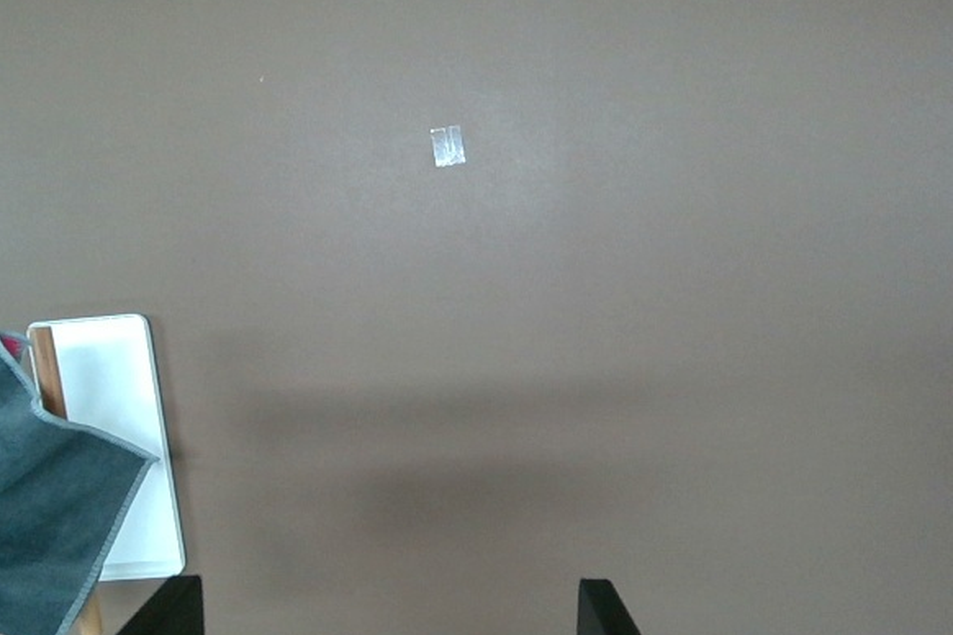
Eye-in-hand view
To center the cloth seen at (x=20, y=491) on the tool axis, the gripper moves 28 cm to the left and 6 cm down.
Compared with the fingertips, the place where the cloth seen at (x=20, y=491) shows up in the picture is higher.
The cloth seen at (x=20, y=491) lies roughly 39 cm from the fingertips.
